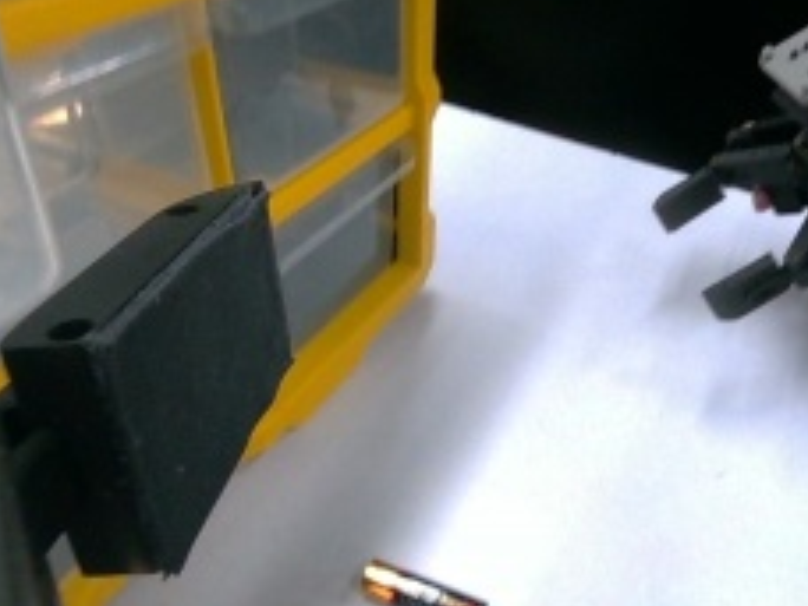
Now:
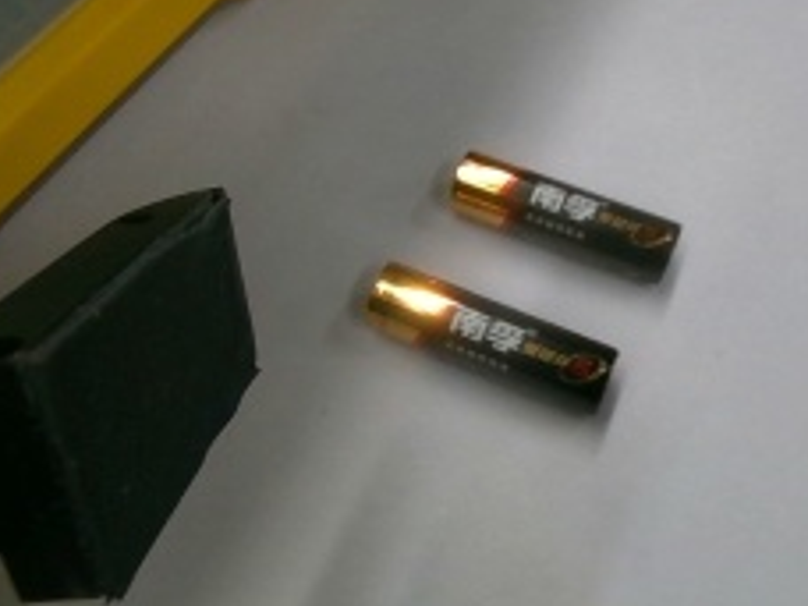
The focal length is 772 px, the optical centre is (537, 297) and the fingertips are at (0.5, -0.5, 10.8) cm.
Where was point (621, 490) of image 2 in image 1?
out of view
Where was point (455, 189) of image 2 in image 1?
[363, 581]
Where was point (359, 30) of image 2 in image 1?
[321, 477]
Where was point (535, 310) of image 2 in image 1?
out of view
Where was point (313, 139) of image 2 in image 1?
[287, 548]
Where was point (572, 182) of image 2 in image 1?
[428, 577]
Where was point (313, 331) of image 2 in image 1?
out of view
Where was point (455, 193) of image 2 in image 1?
[363, 583]
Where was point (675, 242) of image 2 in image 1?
out of view
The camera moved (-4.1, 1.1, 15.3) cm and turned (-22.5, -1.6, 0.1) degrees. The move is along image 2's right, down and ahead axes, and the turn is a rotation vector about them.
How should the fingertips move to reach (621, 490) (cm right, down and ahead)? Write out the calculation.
Match in image 1: out of view, so can't triangulate
Depth ≈ 14.5 cm
Right of the camera = (x - centre x) · depth / focal length = (621 - 537) · 14.5 / 772 = 1.6 cm
Down from the camera = (y - centre y) · depth / focal length = (490 - 297) · 14.5 / 772 = 3.6 cm
Offset = (right, down, depth) - fingertips = (1.6, 3.6, 14.5) - (0.5, -0.5, 10.8) = (1.1, 4.1, 3.7) cm
Between the fingers? no
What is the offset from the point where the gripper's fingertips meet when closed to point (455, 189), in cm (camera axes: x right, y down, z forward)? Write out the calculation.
Match in image 1: (363, 581)
Lens distortion: small
Without the rotation = (363, 581) rotated by (22.5, 1.6, -0.1) degrees = (396, 266)
Parallax in y = 266 - 189 = 77 px
Pixels from centre = 266 - 297 = -31 px
Depth = (focal length · move down - pixels from centre · move ahead) / parallax = (772 · 1.1 - (-31) · 15.3) / 77 = (849.2 - (-474.3)) / 77 = 1323.5 / 77 = 17.2 cm
Right of the camera = (x - centre x) · depth / focal length = (455 - 537) · 17.2 / 772 = -1.8 cm
Down from the camera = (y - centre y) · depth / focal length = (189 - 297) · 17.2 / 772 = -2.4 cm
Offset = (right, down, depth) - fingertips = (-1.8, -2.4, 17.2) - (0.5, -0.5, 10.8) = (-2.3, -1.9, 6.4) cm
Between the fingers? no
